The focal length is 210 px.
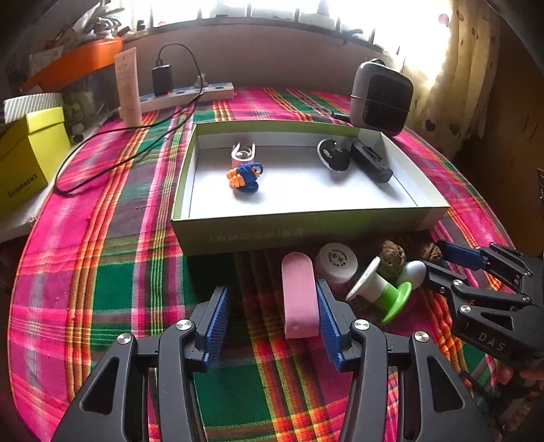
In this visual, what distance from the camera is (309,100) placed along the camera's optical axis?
0.41 m

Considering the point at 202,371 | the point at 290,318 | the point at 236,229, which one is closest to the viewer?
the point at 202,371

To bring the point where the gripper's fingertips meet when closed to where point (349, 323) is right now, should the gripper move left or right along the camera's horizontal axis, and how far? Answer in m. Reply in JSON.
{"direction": "right", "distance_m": 0.033}

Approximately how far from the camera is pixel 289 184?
0.627 feet

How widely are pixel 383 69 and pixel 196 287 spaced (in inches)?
15.46

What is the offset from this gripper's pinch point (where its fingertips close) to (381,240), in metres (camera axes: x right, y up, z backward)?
(0.077, 0.028, -0.002)

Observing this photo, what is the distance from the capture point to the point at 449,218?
0.648 feet

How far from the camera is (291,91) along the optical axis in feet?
1.50

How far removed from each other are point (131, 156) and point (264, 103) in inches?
10.61

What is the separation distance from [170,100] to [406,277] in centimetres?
46.4

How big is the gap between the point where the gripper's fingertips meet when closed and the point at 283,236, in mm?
33

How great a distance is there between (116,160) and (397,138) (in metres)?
0.48

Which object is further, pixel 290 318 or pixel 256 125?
pixel 256 125

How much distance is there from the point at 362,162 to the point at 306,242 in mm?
140

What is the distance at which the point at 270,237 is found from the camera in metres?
0.13

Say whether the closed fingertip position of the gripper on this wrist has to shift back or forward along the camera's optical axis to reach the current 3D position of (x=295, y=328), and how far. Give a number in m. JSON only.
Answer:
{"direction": "back", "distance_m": 0.035}

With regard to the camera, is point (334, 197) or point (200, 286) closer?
point (200, 286)

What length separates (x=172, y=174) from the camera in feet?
0.63

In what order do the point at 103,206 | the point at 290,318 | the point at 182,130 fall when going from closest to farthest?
the point at 290,318 → the point at 103,206 → the point at 182,130

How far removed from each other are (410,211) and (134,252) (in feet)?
0.71

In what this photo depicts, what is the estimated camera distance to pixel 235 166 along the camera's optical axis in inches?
7.25

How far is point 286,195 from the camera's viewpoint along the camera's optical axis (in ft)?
0.60

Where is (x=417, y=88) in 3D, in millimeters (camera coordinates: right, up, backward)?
(538, 528, -496)

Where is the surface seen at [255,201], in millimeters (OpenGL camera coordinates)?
(-13, 25, -173)

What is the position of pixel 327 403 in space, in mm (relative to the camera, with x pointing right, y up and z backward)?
(31, -96, -84)

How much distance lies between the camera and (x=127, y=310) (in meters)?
0.11
